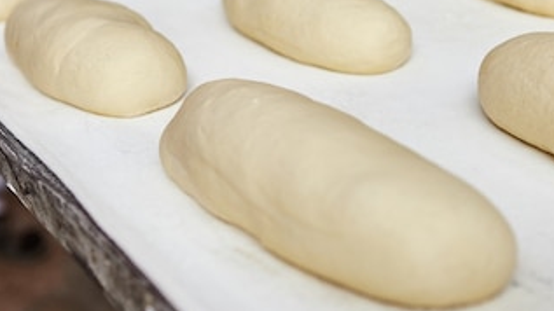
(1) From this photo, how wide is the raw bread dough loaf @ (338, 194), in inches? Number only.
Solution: 3.8
